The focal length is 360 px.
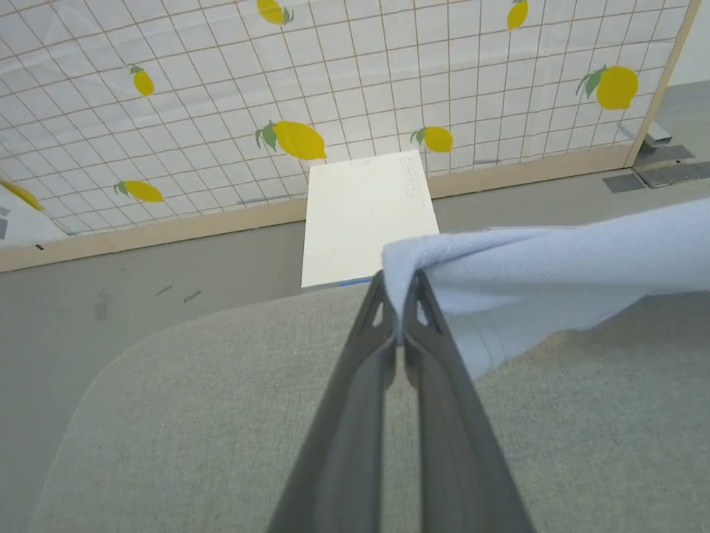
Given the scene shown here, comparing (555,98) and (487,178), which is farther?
(487,178)

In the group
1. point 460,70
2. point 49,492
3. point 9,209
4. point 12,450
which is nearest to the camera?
point 49,492

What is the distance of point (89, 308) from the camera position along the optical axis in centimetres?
81.2

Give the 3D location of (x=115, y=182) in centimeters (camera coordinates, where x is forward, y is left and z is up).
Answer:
(71.9, 46.0, 16.3)

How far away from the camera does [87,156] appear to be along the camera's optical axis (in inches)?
26.47

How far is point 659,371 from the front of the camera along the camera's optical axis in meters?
0.174

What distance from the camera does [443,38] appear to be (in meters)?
0.533

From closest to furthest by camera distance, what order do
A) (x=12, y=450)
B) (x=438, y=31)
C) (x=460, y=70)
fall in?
(x=438, y=31), (x=460, y=70), (x=12, y=450)

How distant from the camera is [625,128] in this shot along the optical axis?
664mm

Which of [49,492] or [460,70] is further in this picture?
[460,70]

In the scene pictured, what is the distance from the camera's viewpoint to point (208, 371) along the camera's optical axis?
245mm

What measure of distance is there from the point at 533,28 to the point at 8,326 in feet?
3.933

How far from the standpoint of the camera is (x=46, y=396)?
70.5cm

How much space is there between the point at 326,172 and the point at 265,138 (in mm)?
126

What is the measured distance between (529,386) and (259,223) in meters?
0.730

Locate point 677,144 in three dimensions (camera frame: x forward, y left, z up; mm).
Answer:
(744, -745, 281)

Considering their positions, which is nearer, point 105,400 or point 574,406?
point 574,406

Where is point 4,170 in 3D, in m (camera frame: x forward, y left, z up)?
(0.684, 0.647, 0.177)

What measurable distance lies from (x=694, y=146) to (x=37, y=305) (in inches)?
60.53

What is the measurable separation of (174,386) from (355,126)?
0.533 m

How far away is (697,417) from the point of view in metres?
0.157

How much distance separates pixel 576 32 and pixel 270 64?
0.489 m

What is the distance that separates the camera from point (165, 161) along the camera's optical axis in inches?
27.10
